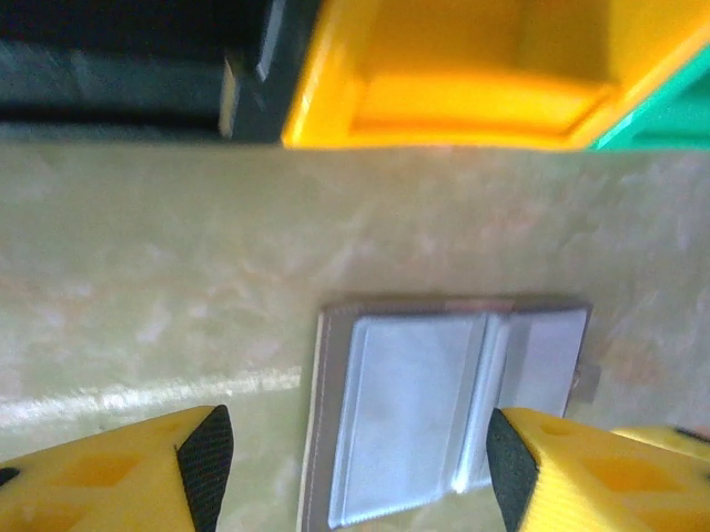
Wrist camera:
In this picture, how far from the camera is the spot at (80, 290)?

130 millimeters.

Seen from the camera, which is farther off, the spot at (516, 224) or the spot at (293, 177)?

The spot at (516, 224).

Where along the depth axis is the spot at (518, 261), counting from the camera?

210 millimeters.

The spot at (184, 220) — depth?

139 millimeters.

